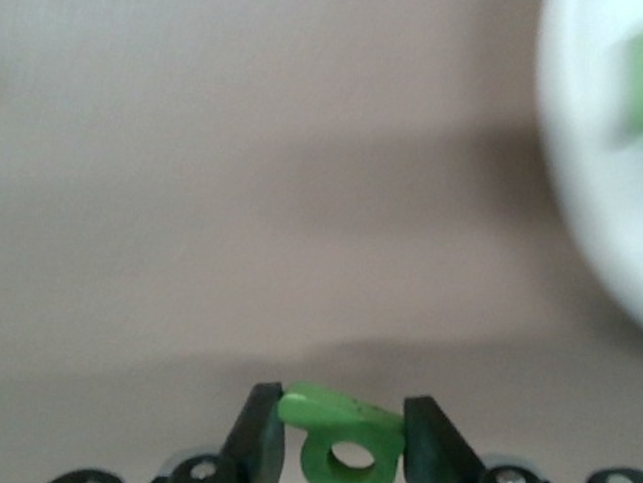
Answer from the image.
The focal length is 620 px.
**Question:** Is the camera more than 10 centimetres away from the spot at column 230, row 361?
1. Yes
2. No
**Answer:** 1

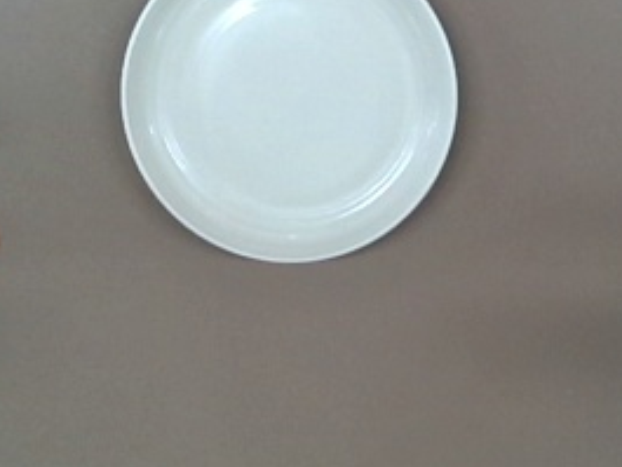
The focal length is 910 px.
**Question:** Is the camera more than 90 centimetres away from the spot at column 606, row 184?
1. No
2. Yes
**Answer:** 1

